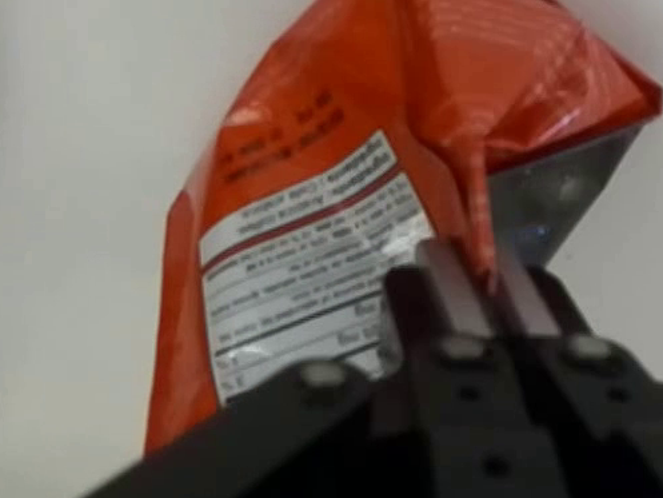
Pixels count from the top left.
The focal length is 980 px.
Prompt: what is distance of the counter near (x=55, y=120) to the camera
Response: 26.7 cm

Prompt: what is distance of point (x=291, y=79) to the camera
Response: 18.7 cm

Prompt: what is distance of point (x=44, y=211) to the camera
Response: 29.9 cm

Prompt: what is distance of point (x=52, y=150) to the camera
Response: 27.7 cm

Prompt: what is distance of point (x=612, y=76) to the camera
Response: 16.6 cm

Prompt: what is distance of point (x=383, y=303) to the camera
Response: 15.9 cm

